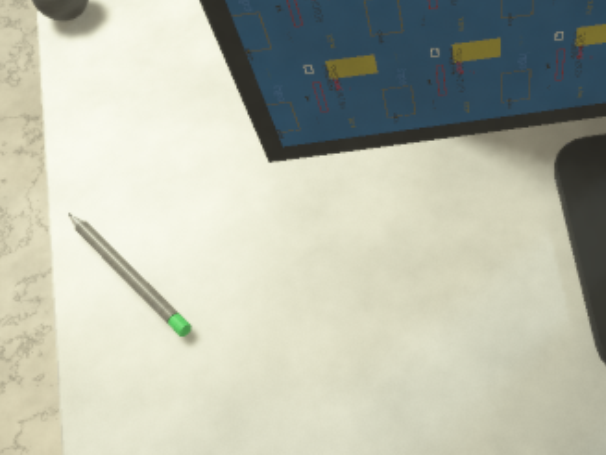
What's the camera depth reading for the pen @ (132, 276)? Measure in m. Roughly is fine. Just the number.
0.53
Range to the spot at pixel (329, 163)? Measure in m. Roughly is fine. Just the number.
0.55
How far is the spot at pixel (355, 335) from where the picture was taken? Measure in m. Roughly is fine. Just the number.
0.49
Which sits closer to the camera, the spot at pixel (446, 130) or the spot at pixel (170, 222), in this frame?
spot at pixel (446, 130)
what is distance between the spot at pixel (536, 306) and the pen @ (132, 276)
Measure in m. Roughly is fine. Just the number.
0.25
